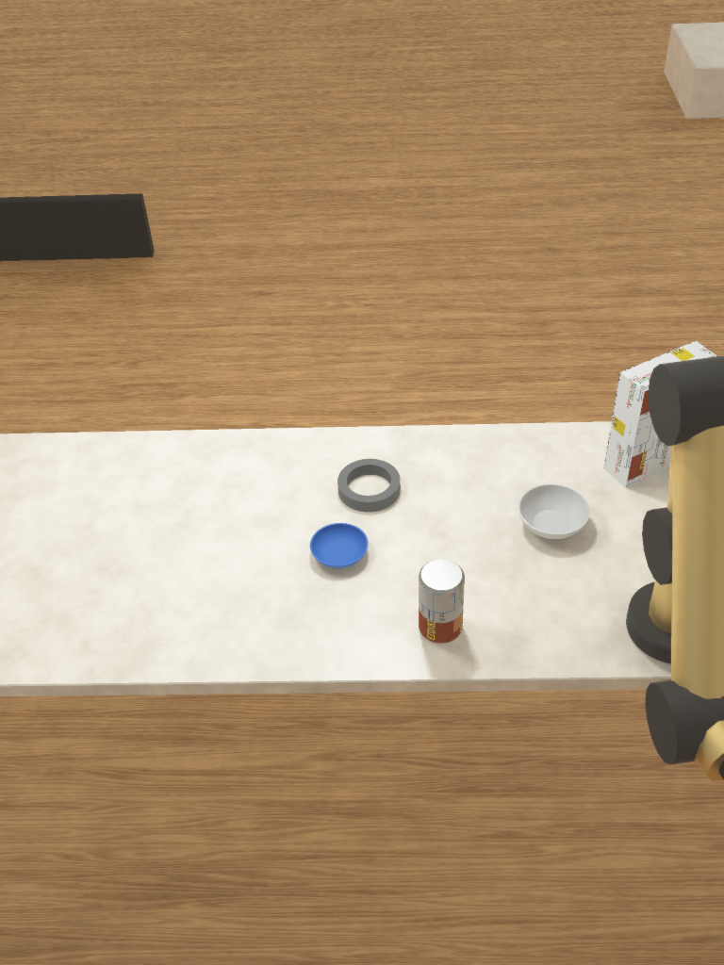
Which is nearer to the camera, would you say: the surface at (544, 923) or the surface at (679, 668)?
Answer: the surface at (679, 668)
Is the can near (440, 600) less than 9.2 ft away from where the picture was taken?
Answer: yes
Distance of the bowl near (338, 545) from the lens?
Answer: 5.6 ft
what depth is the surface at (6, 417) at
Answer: 9.7 ft
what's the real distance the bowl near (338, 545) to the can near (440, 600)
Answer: 0.9 ft
